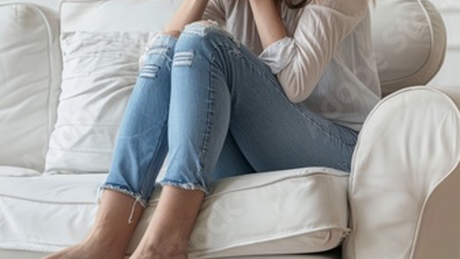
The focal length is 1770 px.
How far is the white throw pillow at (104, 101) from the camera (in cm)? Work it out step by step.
Edges: (106, 31), (89, 172)
Real size ≈ 33.3 cm
Size in the image = √((106 - 89)² + (172 - 31)²) = 142 px
Distance from the camera = focal length · real size / size in the image = 1770 · 33.3 / 142 = 415.1 cm
